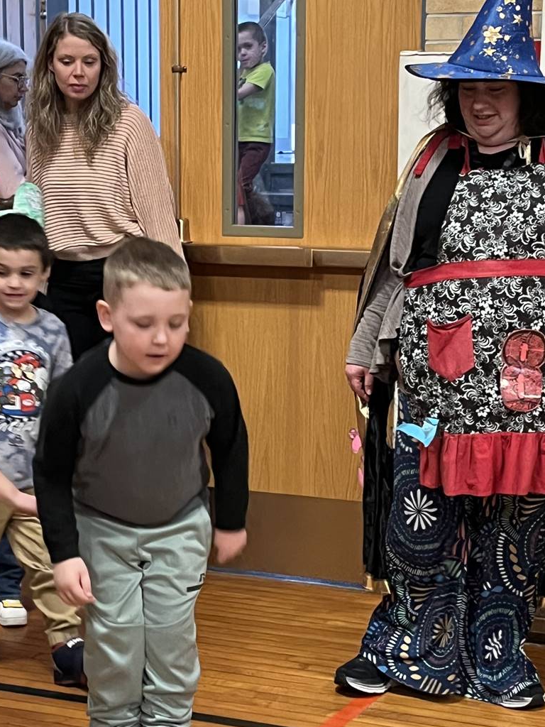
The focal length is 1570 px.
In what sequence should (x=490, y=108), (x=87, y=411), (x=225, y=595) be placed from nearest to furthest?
1. (x=87, y=411)
2. (x=490, y=108)
3. (x=225, y=595)

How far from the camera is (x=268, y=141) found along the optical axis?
4686mm

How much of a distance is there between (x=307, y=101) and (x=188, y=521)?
1998mm

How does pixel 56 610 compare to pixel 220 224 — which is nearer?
pixel 56 610

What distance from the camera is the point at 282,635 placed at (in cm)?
414

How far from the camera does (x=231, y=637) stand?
4125 millimetres

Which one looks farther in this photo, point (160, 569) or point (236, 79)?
point (236, 79)

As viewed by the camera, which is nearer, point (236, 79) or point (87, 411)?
point (87, 411)

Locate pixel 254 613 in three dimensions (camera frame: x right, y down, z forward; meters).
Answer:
(-0.05, 0.70, 4.35)

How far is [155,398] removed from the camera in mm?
2851

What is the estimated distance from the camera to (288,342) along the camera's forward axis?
4715 millimetres

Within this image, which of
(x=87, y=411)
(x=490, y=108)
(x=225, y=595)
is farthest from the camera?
(x=225, y=595)

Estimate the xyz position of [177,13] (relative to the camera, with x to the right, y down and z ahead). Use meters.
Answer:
(-0.28, -1.04, 4.74)

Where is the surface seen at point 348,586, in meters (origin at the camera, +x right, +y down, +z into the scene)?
(0.23, 0.66, 4.63)

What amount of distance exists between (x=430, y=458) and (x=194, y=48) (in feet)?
5.70

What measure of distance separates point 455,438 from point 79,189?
4.41 ft

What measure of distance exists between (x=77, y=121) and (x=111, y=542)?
167 centimetres

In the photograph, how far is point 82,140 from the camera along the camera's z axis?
4225 mm

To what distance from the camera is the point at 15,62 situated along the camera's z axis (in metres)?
5.31

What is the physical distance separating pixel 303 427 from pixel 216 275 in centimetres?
53

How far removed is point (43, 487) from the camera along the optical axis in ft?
9.35

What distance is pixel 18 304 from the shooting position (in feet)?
11.6

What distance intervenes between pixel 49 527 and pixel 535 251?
1.30 meters
